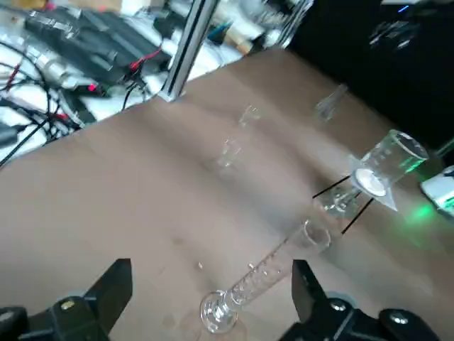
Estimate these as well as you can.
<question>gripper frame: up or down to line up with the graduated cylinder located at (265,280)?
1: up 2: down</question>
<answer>2</answer>
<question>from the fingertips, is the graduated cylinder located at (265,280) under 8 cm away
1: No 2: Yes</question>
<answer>1</answer>
